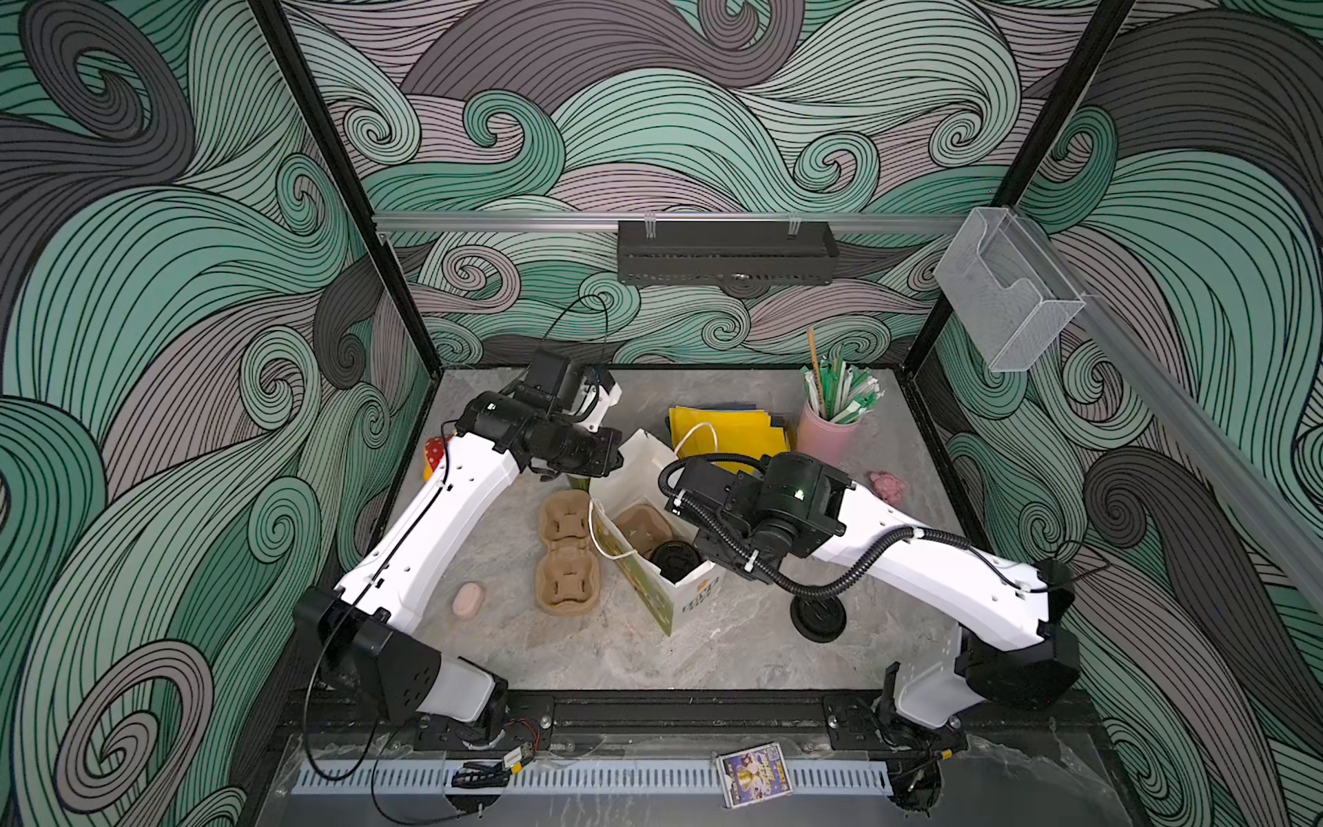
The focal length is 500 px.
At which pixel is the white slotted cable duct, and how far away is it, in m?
(623, 777), 0.711 m
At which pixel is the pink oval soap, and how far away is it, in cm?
(468, 599), 84.8 cm
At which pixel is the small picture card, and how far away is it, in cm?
(750, 774), 69.3 cm
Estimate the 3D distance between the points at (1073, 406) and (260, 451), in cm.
125.4
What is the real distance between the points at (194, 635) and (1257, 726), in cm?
125.2
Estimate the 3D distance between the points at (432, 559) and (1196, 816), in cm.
96.4
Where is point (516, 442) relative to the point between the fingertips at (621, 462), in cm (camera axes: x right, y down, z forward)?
-9.1, -4.8, -25.1
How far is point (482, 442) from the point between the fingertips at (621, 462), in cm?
29.0
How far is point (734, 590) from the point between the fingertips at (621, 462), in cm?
33.6
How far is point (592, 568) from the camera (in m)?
0.850
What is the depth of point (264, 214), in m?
0.728
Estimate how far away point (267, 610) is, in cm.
73.8
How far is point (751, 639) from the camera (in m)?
0.834
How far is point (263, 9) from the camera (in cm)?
70.9
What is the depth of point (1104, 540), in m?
0.753
